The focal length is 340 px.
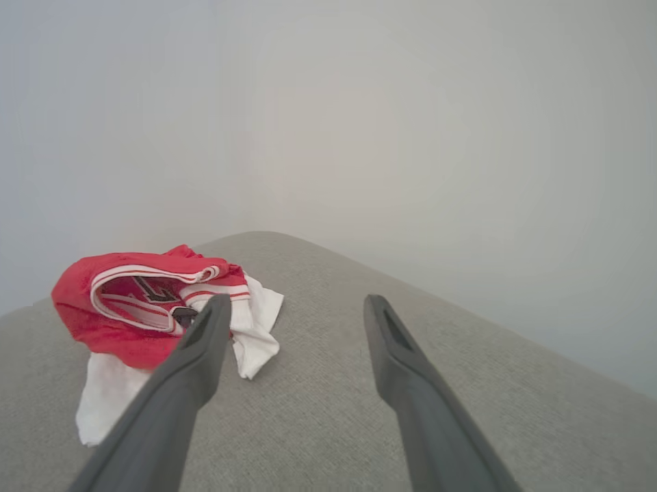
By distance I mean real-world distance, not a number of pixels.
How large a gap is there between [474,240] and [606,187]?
0.540 ft

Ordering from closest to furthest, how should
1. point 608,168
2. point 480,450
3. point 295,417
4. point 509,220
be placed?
point 480,450
point 295,417
point 608,168
point 509,220

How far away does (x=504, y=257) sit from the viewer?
0.506 metres

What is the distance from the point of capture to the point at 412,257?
60.8cm

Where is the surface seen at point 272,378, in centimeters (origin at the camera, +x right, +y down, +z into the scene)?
(-4.5, 10.6, 26.1)

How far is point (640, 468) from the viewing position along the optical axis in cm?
19.4

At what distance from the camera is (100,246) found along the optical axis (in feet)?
2.592

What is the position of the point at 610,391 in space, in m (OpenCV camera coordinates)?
(0.208, 0.107, 0.253)

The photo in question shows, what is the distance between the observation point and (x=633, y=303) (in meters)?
0.419

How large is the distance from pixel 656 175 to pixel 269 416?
452 millimetres

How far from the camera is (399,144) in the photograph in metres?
0.563

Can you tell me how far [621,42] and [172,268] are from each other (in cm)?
48.6

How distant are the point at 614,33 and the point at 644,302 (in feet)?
0.969

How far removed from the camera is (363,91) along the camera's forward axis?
57.7 cm

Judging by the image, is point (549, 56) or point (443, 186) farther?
point (443, 186)

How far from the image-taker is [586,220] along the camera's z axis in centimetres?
42.9

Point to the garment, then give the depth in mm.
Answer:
[146, 307], 265 mm
